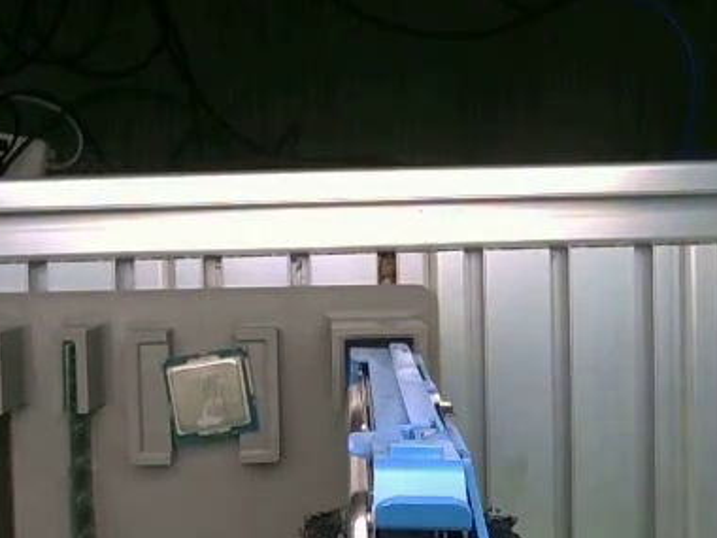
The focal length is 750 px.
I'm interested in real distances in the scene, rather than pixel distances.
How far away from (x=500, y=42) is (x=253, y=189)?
0.937m

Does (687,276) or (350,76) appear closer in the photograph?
(687,276)

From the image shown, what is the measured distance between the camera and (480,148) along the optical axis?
1180mm

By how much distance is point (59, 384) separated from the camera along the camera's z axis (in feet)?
1.068

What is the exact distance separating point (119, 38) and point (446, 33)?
509 millimetres

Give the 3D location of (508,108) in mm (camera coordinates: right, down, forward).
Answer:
(238, -254, 1179)

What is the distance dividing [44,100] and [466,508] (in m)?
1.183

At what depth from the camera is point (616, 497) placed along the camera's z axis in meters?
0.349

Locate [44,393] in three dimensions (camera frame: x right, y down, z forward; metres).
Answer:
(-0.138, 0.055, 0.328)

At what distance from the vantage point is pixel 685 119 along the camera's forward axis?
1.189m

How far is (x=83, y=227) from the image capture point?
33.7 cm

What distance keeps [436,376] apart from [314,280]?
0.233 feet

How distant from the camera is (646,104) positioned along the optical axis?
1.186 m

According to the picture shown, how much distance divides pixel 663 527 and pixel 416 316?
15.6cm

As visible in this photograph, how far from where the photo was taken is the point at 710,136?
119.1 cm

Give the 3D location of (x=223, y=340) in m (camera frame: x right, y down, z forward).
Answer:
(-0.059, 0.031, 0.327)

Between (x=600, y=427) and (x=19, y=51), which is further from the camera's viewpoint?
(x=19, y=51)

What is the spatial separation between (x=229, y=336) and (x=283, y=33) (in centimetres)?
92.5

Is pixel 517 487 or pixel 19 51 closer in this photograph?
pixel 517 487

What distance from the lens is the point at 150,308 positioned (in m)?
0.330

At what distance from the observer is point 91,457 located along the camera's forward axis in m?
0.331
